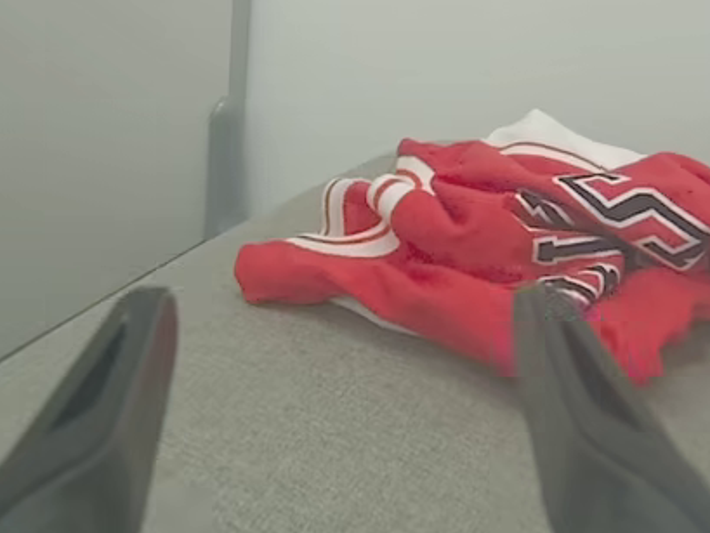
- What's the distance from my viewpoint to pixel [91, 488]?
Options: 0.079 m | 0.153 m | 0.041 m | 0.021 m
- 0.079 m
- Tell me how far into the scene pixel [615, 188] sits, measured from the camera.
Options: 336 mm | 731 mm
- 336 mm
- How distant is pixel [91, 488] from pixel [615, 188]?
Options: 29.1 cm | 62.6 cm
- 29.1 cm
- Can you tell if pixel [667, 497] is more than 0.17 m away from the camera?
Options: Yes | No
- No
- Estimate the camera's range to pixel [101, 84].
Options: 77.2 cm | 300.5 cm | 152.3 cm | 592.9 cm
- 77.2 cm
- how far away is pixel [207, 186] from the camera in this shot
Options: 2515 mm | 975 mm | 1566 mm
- 975 mm
